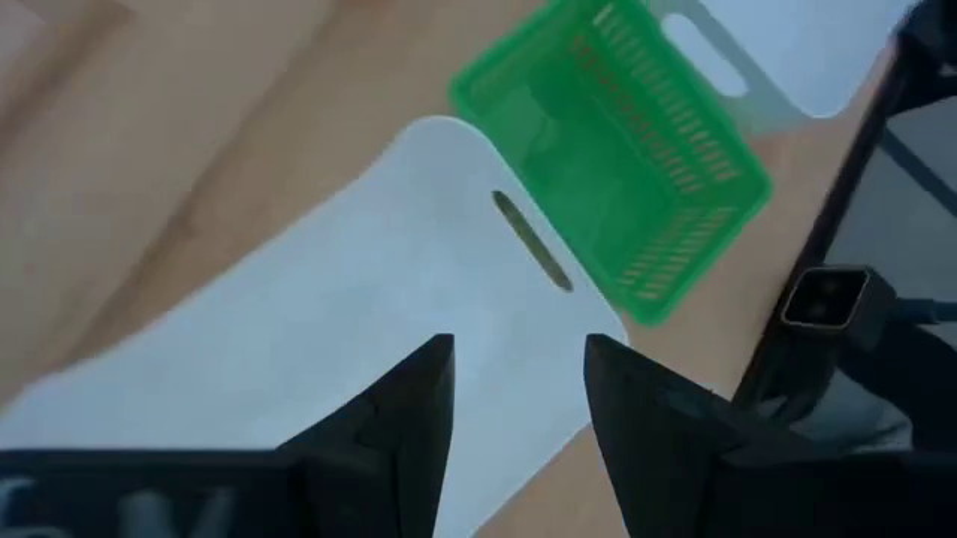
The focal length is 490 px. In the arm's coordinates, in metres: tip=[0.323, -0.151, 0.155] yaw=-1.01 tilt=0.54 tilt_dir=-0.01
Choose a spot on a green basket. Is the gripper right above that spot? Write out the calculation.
Green basket: pixel (616, 154)
Going straight down, the gripper lands at: (408, 337)
Error right in the image ≈ 0.128 m
Error up in the image ≈ 0.114 m
Image right, in the arm's axes = (cos(yaw), sin(yaw)) = (cos(-1.01), sin(-1.01)) = (0.532, -0.847)
Image up, in the arm's axes = (-sin(yaw), cos(yaw)) = (0.847, 0.532)
Move = error right × image right + error up × image up = 0.128 × (0.532, -0.847) + 0.114 × (0.847, 0.532) = (0.165, -0.048) m
Target = tip + move = (0.323, -0.151) + (0.165, -0.048) = (0.488, -0.199) m
Distance to move = √(0.165² + (-0.048)²) = 0.172 m
Lined up (within 0.02 m)? 0.172 ≥ 0.02, so no
